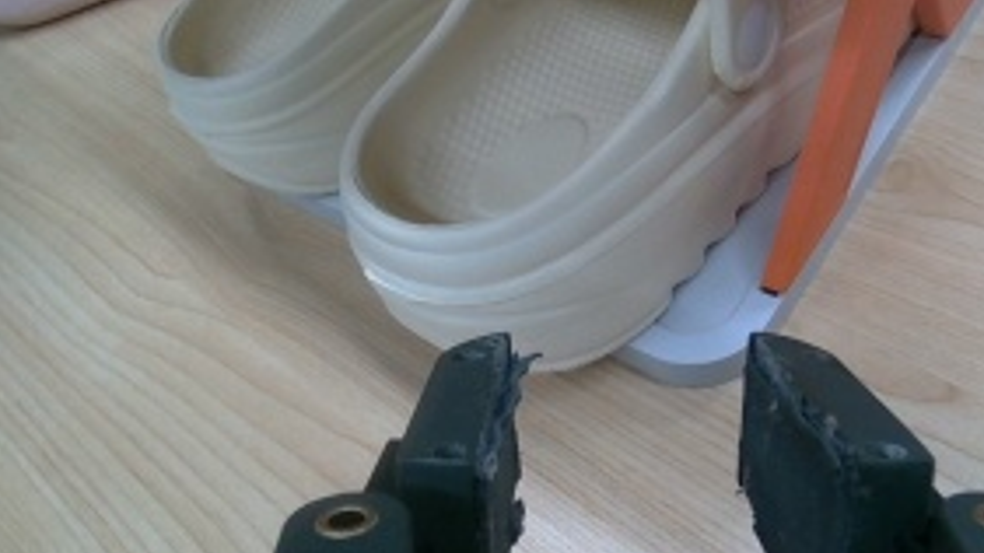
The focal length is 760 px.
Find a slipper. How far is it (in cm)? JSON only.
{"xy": [583, 120], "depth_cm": 20.8}
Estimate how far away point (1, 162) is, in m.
0.347
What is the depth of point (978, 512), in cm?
7.1
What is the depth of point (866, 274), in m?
0.212
